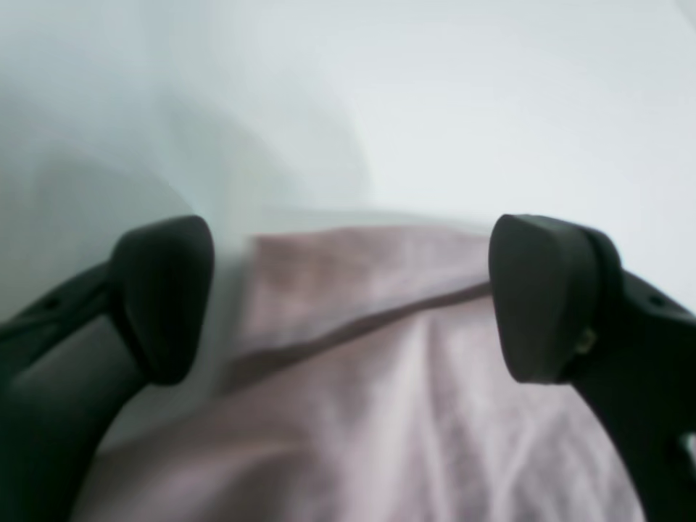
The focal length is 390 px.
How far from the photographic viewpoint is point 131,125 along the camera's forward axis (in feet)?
0.400

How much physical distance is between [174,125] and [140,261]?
0.231 feet

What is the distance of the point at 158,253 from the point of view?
0.079 m

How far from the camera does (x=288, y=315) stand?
0.135 metres

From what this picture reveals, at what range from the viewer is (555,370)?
7.6cm

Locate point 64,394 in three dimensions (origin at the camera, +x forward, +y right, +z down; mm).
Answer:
(63, -44, 21)

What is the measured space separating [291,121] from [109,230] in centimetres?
7.1

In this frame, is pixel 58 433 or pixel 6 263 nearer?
pixel 58 433

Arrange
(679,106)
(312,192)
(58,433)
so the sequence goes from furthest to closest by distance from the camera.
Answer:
(679,106), (312,192), (58,433)

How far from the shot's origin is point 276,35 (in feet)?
0.488

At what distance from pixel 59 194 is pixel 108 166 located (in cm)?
1.5

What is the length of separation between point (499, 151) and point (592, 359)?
14.7 centimetres

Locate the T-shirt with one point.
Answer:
[369,378]

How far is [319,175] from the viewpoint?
0.487 feet

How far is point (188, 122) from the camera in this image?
13.0 cm

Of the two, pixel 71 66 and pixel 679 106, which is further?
pixel 679 106

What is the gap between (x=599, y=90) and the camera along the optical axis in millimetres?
251

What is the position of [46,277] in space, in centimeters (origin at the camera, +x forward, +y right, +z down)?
(10.6, -7.9, 0.4)
